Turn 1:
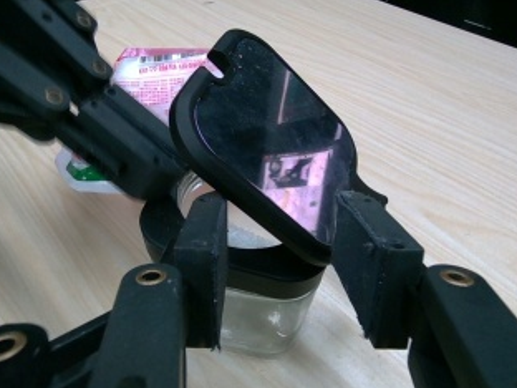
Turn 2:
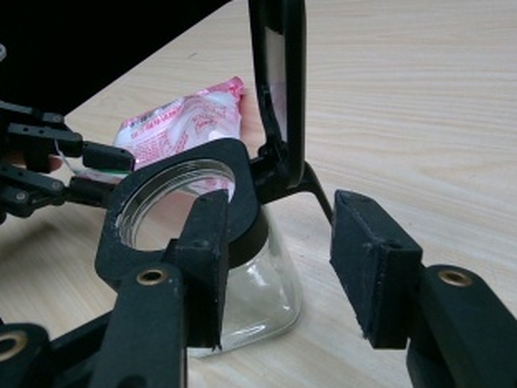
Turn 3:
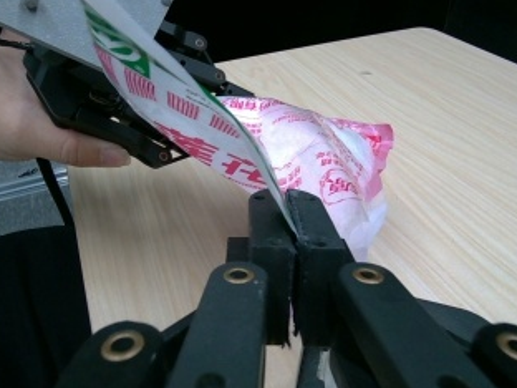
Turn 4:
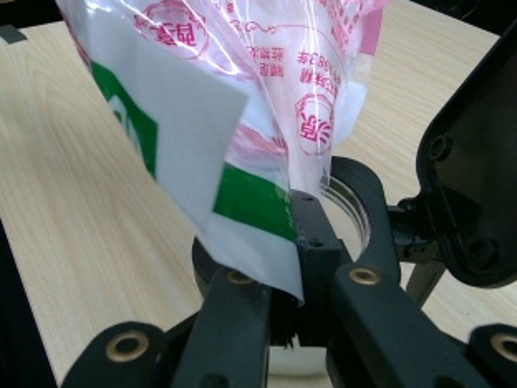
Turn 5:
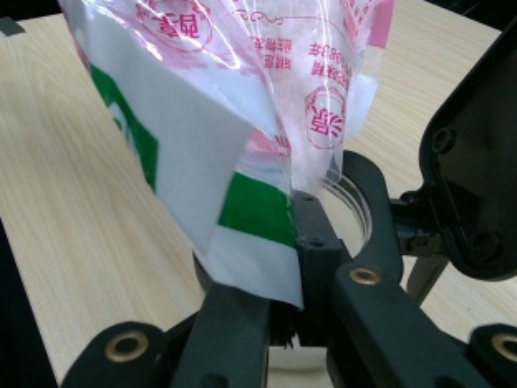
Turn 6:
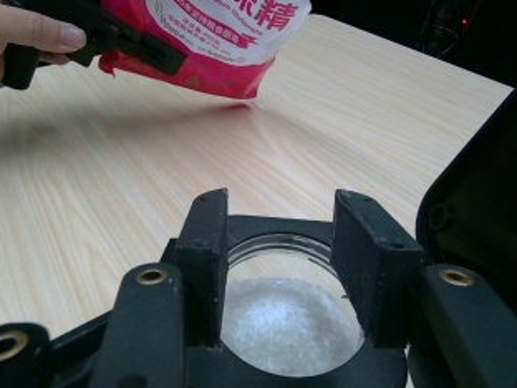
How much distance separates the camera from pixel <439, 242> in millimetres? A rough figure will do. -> 131 mm
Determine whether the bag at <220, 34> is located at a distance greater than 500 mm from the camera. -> No
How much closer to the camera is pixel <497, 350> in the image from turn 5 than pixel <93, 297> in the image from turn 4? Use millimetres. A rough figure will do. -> 143 mm
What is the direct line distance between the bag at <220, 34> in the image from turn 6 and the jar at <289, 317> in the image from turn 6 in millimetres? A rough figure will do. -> 220 mm
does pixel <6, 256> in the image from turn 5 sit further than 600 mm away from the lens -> No
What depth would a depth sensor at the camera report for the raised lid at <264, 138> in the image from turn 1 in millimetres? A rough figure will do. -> 132 mm
